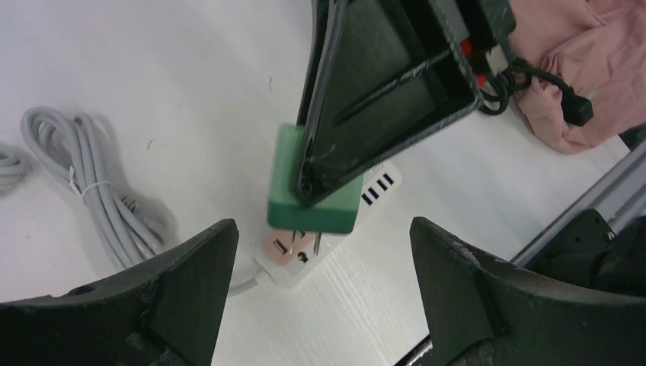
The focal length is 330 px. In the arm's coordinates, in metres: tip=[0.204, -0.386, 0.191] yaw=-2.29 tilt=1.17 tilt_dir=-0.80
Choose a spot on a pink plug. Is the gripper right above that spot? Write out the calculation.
Pink plug: pixel (287, 247)
Going straight down, the gripper lands at: (322, 226)
Offset right in the picture ≈ -0.009 m
Offset up in the picture ≈ -0.001 m
Picture right, in the arm's axes = (cos(yaw), sin(yaw)) = (cos(-2.29), sin(-2.29)) = (-0.659, -0.752)
Picture up, in the arm's axes = (-sin(yaw), cos(yaw)) = (0.752, -0.659)
Move = offset right × picture right + offset up × picture up = -0.009 × (-0.659, -0.752) + (-0.001) × (0.752, -0.659) = (0.005, 0.007) m
Goal = tip + move = (0.204, -0.386) + (0.005, 0.007) = (0.209, -0.379) m
Distance to move = √(0.005² + 0.007²) = 0.009 m
Lined up (within 0.02 m)? 0.009 < 0.02, so yes
